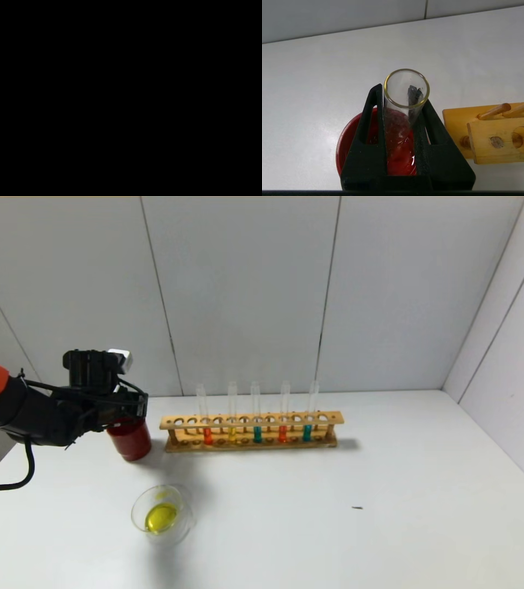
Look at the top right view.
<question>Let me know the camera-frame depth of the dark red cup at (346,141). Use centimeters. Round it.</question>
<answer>16 cm</answer>
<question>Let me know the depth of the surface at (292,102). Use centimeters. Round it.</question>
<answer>27 cm</answer>
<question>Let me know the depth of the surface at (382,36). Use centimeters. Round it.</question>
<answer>29 cm</answer>
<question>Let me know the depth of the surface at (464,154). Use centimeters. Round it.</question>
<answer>22 cm</answer>
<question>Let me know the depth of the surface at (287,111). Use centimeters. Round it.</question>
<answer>27 cm</answer>
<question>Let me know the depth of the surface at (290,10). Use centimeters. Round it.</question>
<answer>25 cm</answer>
